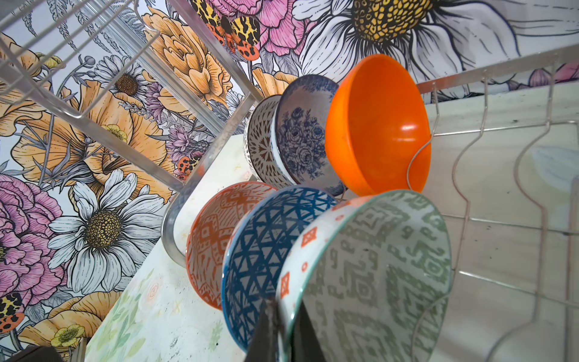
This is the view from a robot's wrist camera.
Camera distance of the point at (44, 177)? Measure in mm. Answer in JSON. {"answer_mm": 507}
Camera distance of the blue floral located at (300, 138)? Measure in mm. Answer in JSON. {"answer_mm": 248}
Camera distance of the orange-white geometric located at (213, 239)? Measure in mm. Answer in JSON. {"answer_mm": 217}
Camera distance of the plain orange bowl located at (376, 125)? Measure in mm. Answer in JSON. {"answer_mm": 193}
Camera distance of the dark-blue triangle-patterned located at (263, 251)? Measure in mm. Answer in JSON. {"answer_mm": 133}
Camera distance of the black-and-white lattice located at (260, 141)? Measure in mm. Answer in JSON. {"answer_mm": 230}
